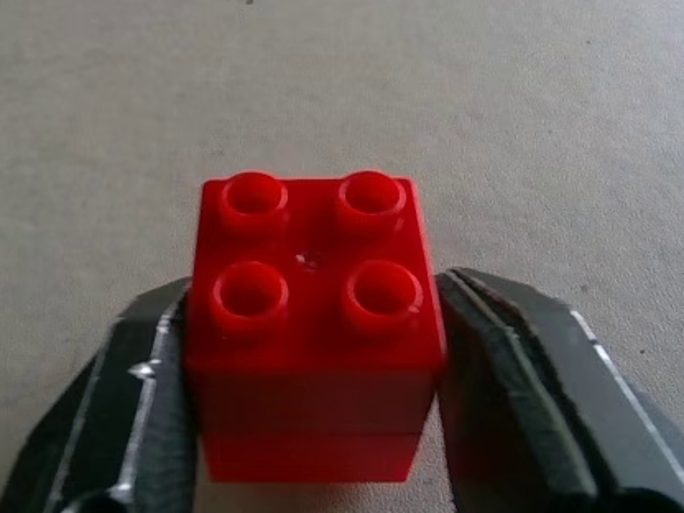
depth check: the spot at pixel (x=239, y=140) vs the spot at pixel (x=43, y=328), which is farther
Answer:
The more distant is the spot at pixel (x=239, y=140).
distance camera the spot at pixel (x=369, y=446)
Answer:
Its depth is about 92 millimeters.
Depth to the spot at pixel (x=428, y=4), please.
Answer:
That's 191 millimeters.
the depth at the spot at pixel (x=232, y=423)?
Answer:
Looks like 85 millimeters.
